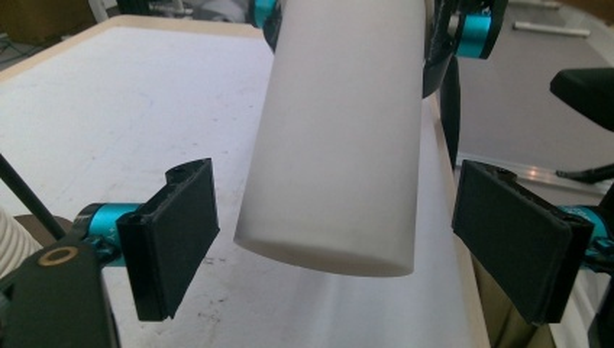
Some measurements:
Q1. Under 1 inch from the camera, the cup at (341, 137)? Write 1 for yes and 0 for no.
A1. 0

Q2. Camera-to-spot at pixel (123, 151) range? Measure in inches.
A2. 11.2

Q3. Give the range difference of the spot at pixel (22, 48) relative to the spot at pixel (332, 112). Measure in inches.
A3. 74.3

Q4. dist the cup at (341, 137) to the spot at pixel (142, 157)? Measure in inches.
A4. 10.0

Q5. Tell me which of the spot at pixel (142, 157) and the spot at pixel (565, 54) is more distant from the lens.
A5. spot at pixel (565, 54)

